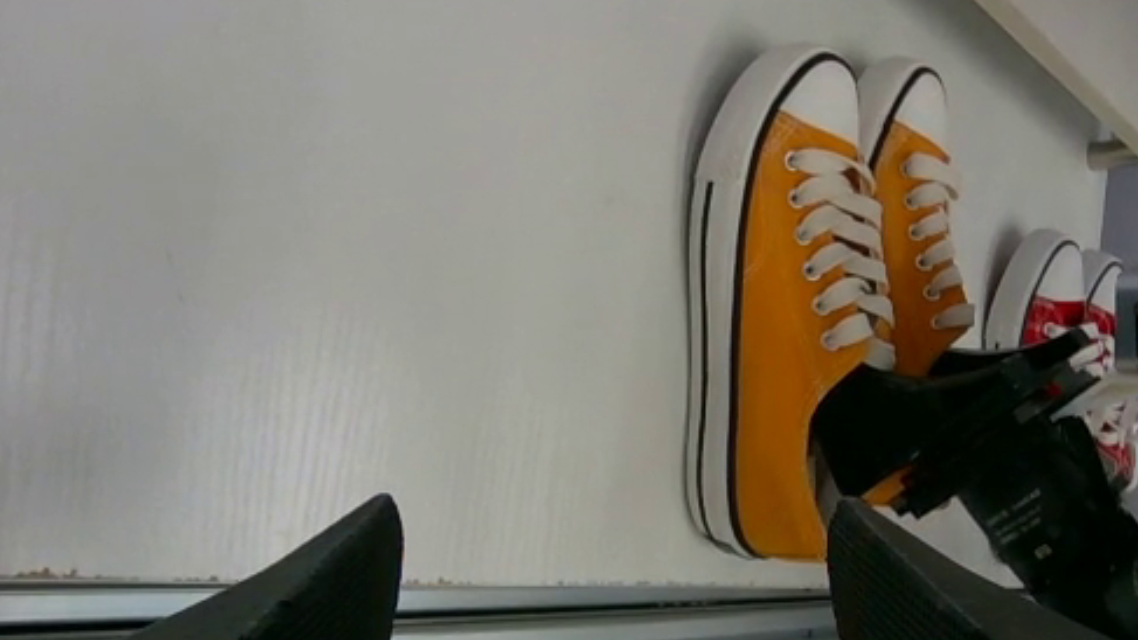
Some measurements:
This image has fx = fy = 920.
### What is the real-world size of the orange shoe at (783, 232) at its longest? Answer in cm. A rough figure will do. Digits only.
24

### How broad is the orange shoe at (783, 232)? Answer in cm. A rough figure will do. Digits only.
9

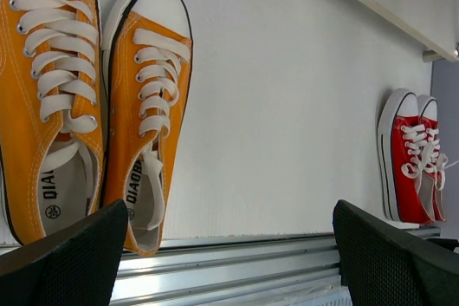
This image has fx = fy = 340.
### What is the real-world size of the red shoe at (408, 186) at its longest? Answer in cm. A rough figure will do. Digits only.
25

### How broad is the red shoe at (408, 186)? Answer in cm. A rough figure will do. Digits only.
8

